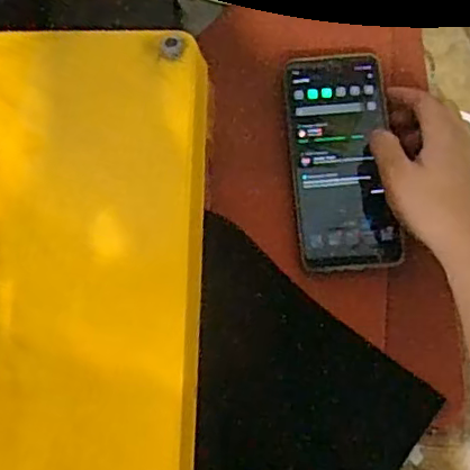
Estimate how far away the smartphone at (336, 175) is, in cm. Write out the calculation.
Edge pixels: (330, 55), (353, 270)
Physical size across the line of sight ≈ 16.1 cm
Apparent size = √((353 − 330)² + (270 − 55)²) = 216 px
Focal length ≈ 670 px
Distance = focal length × physical size / apparent size = 670 × 16.1 / 216 = 49.9 cm
